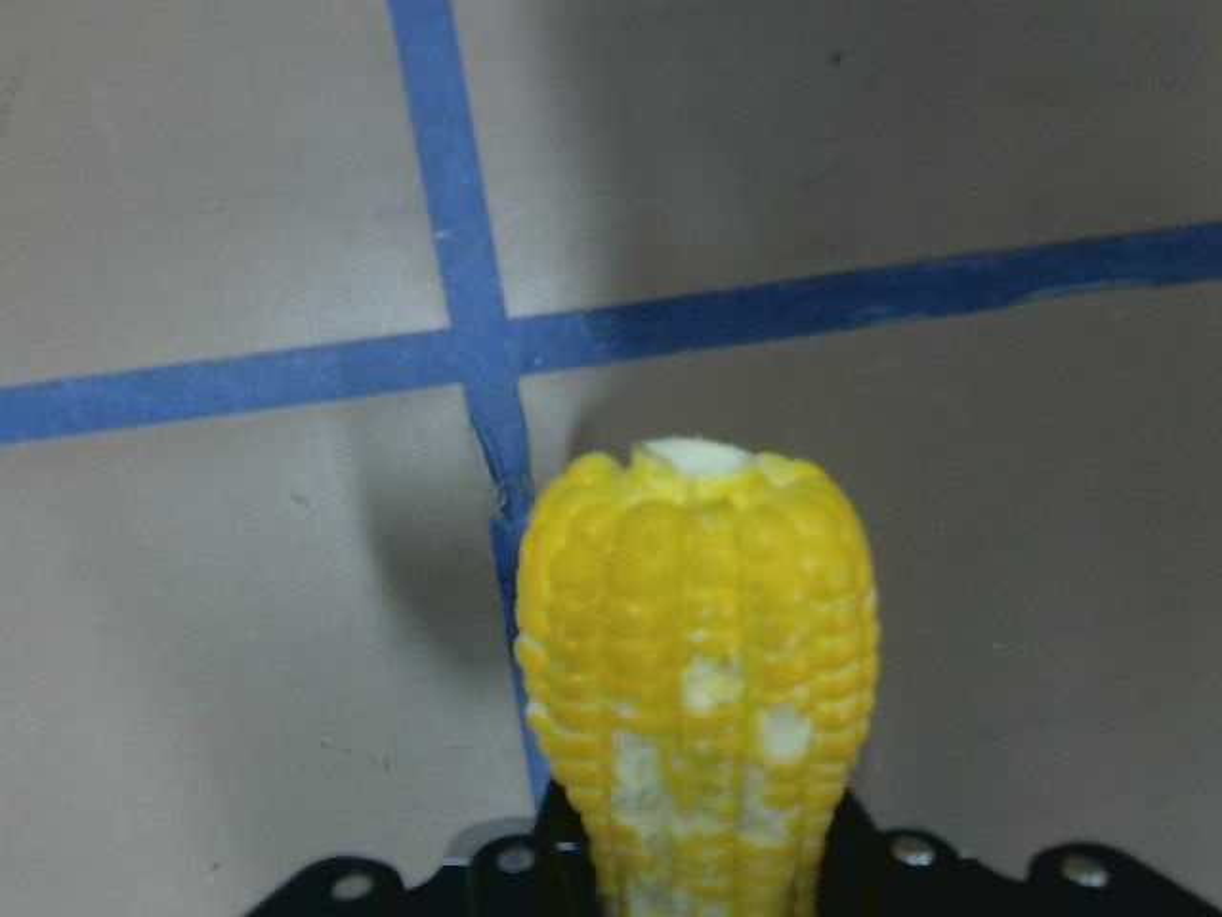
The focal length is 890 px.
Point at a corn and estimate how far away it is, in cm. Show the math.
Location: (697, 648)
Endpoints: (526, 677), (875, 677)
Apparent span = 875 − 526 = 349 px
Physical span ≈ 4.5 cm
Distance = focal length × physical span ÷ apparent span = 890 × 4.5 ÷ 349 = 11.5 cm
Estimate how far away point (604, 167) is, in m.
0.15
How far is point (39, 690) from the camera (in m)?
0.17
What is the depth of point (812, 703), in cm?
11.0
